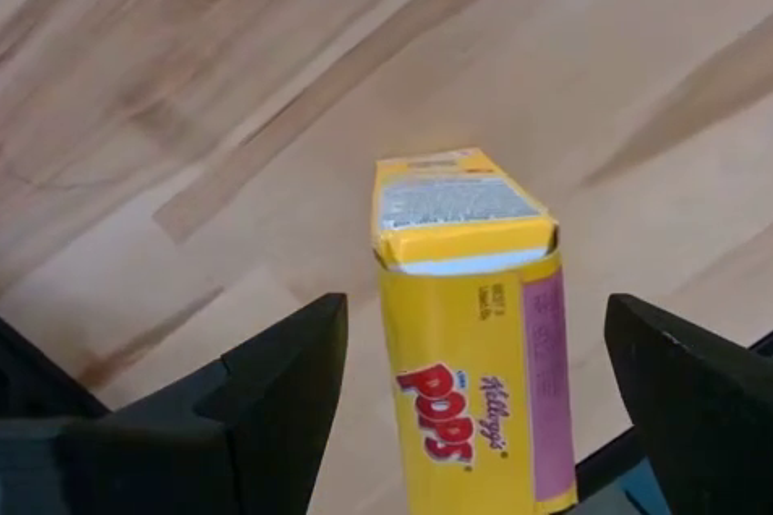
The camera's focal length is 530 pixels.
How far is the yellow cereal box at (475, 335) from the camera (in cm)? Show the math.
True span ~ 3.8 cm
Endpoints: (388, 346), (565, 324)
Span in pixels = sqrt((565 - 388)**2 + (346 - 324)**2) = 178 px
Depth = focal length * true span / span in pixels = 530 * 3.8 / 178 = 11.3 cm
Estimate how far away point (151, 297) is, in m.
0.23
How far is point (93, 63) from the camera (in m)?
0.20
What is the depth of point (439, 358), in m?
0.11
